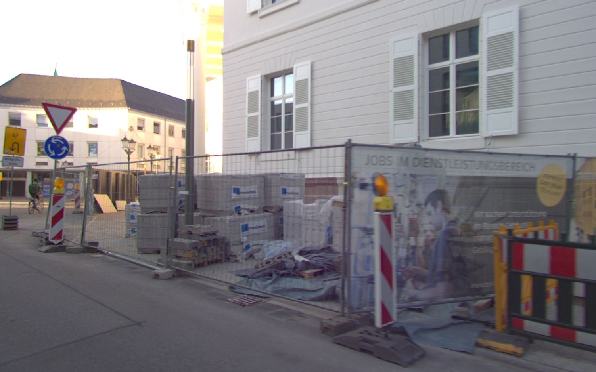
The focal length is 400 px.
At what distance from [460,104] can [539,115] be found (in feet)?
5.69

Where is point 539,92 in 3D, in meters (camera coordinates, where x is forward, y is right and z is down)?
(8.57, 5.03, -1.90)

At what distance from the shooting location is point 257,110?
13772 mm

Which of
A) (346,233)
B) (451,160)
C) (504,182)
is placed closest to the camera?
(451,160)

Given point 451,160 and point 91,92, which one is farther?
point 91,92

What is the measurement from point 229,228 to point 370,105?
5626 millimetres

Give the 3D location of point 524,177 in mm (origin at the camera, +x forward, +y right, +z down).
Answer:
(5194, 2854, -109)

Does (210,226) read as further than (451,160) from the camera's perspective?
Yes

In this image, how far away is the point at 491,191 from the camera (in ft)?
16.4

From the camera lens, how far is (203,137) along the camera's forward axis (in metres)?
23.4

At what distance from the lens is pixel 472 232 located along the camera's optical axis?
484 centimetres

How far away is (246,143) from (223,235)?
6.84m

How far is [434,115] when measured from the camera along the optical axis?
10.1m

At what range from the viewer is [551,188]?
539 cm

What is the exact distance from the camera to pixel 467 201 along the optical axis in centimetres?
482

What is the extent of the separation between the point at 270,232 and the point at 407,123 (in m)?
4.58

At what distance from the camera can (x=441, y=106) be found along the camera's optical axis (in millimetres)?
10114

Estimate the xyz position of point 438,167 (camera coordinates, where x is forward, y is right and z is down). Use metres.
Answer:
(4.67, 1.61, -0.21)

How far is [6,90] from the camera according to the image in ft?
168

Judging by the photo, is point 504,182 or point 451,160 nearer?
point 451,160

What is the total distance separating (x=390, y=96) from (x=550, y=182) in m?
5.83

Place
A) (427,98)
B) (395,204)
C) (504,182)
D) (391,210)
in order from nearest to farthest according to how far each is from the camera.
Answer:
1. (395,204)
2. (391,210)
3. (504,182)
4. (427,98)

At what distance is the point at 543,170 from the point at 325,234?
145 inches
